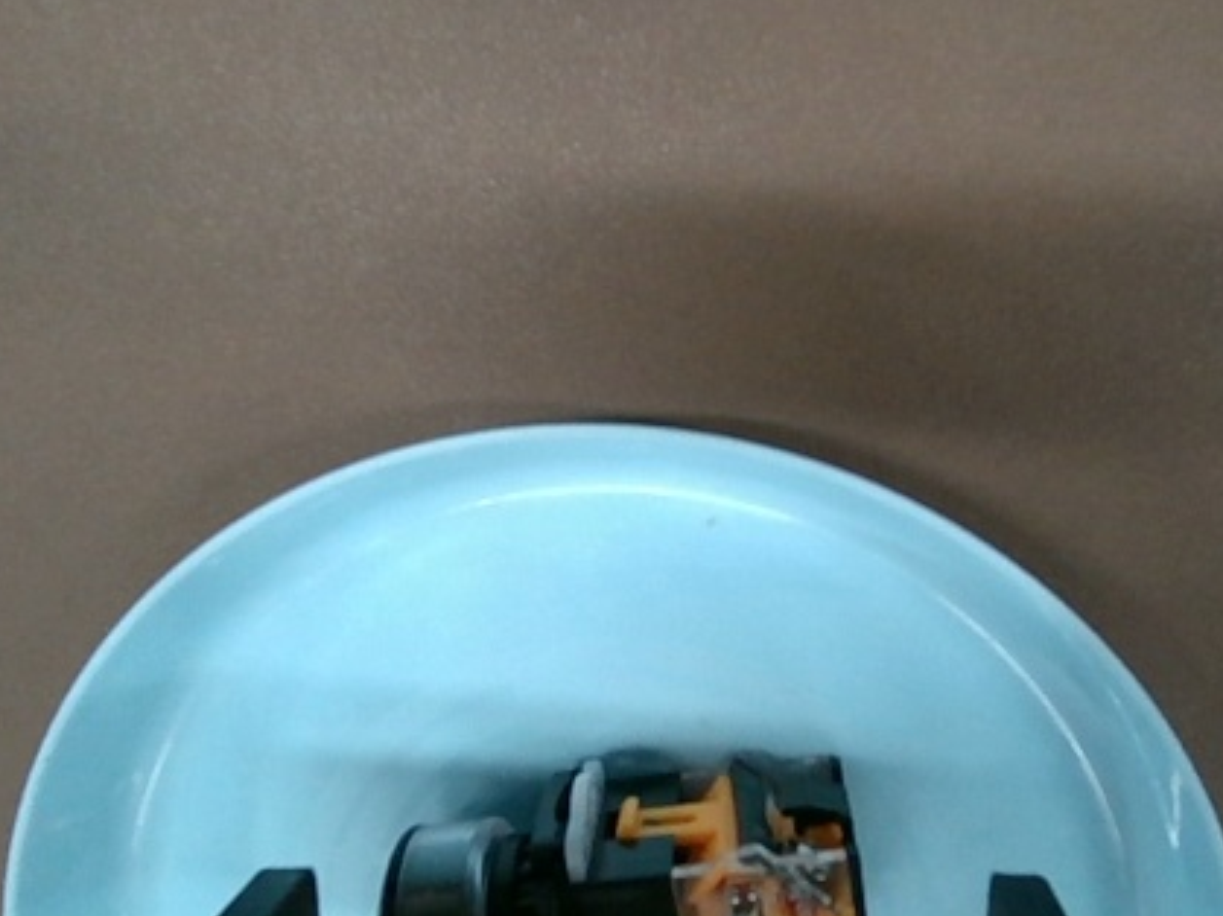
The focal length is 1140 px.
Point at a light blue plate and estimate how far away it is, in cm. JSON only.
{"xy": [465, 614], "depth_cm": 16.9}
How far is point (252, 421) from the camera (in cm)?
16.9
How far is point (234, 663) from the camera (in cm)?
17.0
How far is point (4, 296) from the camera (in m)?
0.166
